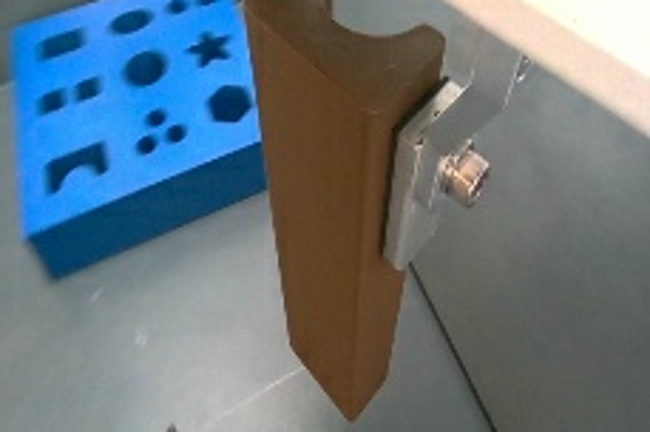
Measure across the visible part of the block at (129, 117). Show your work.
Physical size ≈ 22.7 cm
Opposite edges: (96, 4), (163, 230)
Size in the image = √((163 − 96)² + (230 − 4)²) = 236 px
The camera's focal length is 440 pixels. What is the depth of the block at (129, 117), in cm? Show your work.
Depth = focal length × physical size / size in the image = 440 × 22.7 / 236 = 42.3 cm
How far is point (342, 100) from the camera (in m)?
0.105
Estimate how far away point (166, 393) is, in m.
0.346
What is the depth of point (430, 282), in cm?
37.7
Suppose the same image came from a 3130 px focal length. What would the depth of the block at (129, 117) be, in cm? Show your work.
Depth = focal length × physical size / size in the image = 3130 × 22.7 / 236 = 301.1 cm
